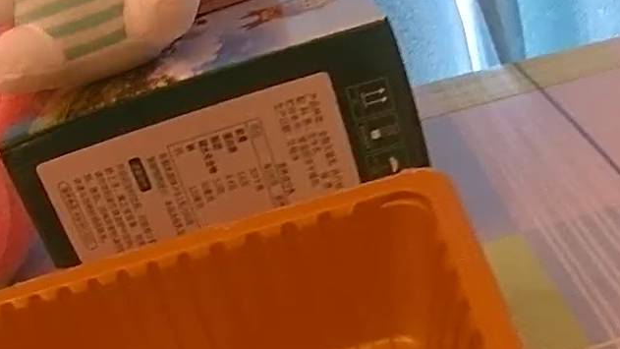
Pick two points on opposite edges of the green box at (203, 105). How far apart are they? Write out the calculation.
Real size ≈ 19.8 cm
Edge pixels: (5, 163), (398, 49)
Size in pixels = √((398 − 5)² + (163 − 49)²) = 409 px
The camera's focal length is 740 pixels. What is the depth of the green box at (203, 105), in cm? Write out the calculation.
Depth = focal length × real size ÷ size in pixels = 740 × 19.8 ÷ 409 = 35.8 cm
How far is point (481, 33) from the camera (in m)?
0.577
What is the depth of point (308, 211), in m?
0.300
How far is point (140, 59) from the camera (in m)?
0.359
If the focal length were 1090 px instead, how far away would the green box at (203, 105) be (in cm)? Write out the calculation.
Depth = focal length × real size ÷ size in pixels = 1090 × 19.8 ÷ 409 = 52.8 cm
